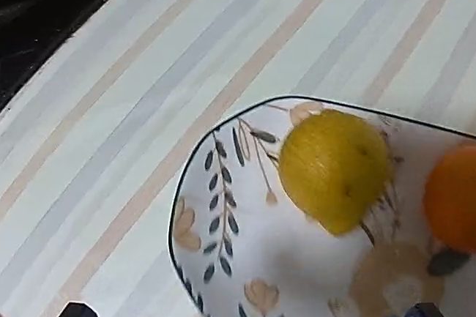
Find the distance between the orange located at (474, 187) and the camera. Roughly is fine.
Answer: Its depth is about 9 inches.
Width across the lemon located at (332, 160), please. Roughly is fine.
Answer: It's about 2 inches across.
Give me the depth of the lemon located at (332, 160). Roughly is fine.
Answer: 9 inches.
